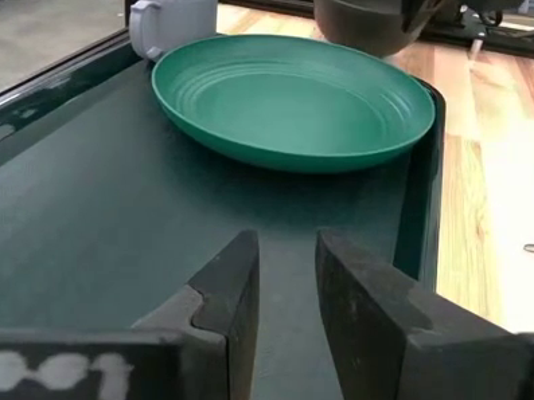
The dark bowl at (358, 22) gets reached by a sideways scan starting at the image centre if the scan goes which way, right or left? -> right
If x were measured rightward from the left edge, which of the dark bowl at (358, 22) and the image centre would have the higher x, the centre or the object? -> the object
